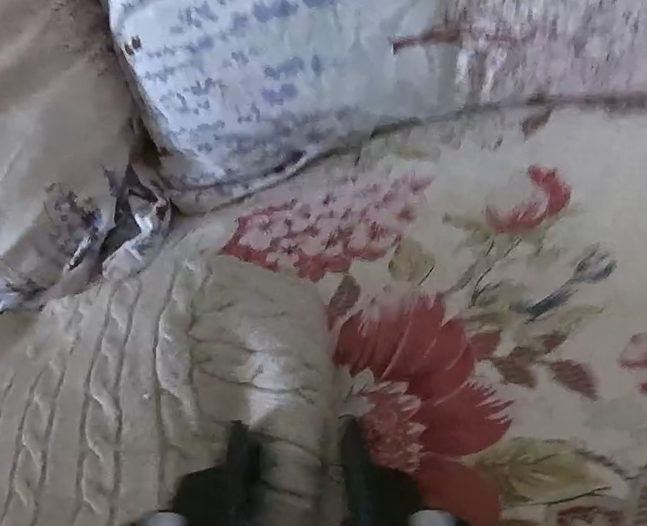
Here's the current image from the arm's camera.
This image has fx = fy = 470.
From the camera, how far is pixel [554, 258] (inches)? 6.8 in
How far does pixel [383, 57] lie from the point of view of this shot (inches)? 8.2 in
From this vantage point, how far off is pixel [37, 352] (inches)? 6.5 in
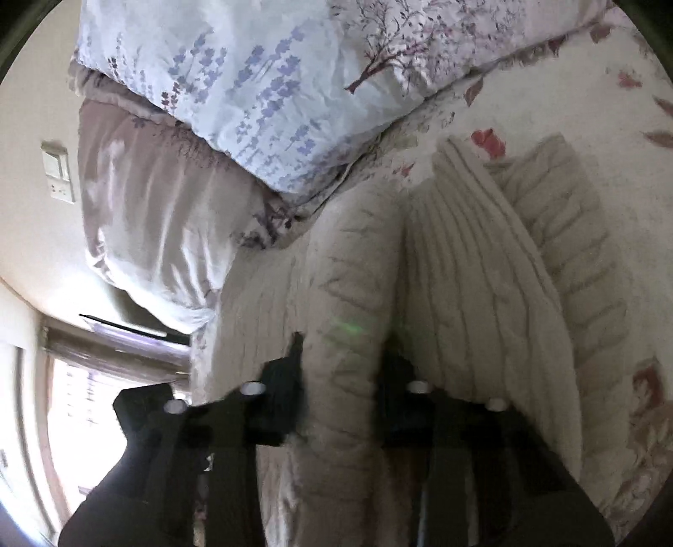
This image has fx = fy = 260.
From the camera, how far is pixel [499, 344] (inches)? 3.2 in
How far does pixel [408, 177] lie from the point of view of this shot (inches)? 6.6 in
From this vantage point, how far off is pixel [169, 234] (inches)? 10.9 in
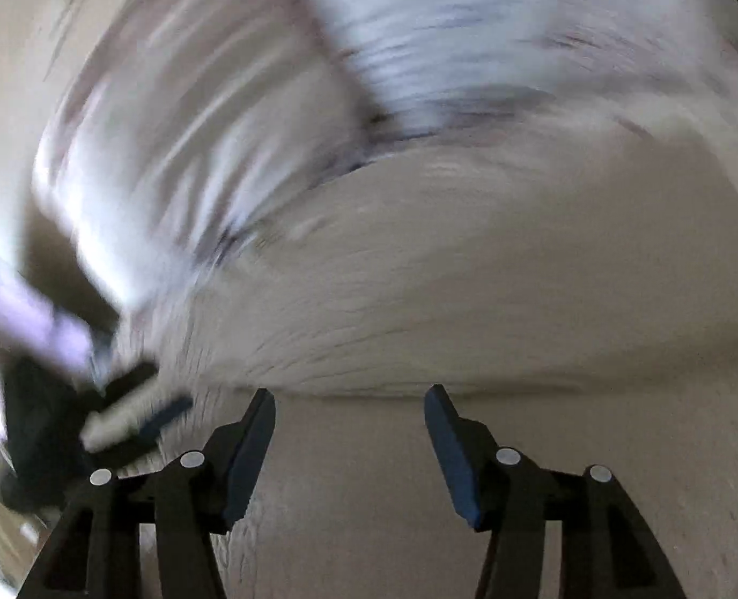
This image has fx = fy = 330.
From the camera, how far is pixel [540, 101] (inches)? 8.6 in
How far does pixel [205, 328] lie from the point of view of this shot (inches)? 11.8 in
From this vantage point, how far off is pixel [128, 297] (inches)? 17.2 in
